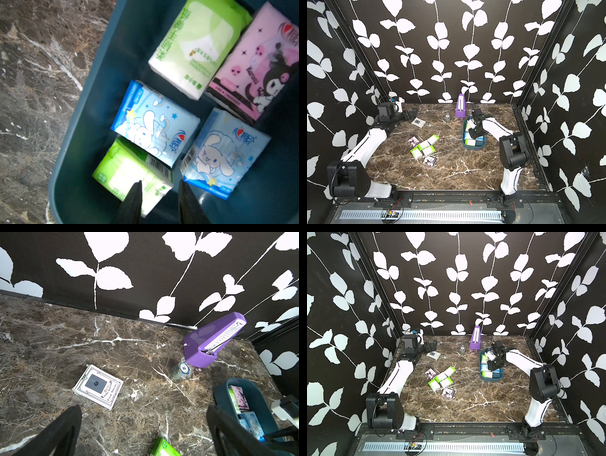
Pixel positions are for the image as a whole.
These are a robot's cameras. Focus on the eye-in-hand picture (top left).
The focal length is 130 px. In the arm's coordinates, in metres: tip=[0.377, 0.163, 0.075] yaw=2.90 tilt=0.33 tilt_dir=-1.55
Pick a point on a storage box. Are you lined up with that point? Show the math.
Storage box: at (113, 57)
Spot straight below the gripper: (162, 165)
Offset right in the picture ≈ -0.031 m
Offset up in the picture ≈ 0.086 m
Picture right, in the arm's axes = (cos(yaw), sin(yaw)) = (cos(2.90), sin(2.90)) = (-0.971, 0.239)
Picture up, in the arm's axes = (-sin(yaw), cos(yaw)) = (-0.239, -0.971)
Move = offset right × picture right + offset up × picture up = -0.031 × (-0.971, 0.239) + 0.086 × (-0.239, -0.971) = (0.010, -0.091) m
New position = tip + move = (0.377, 0.163) + (0.010, -0.091) = (0.387, 0.072) m
Length of the move = √(0.010² + (-0.091)²) = 0.092 m
Lined up (within 0.02 m)? 0.092 ≥ 0.02, so no
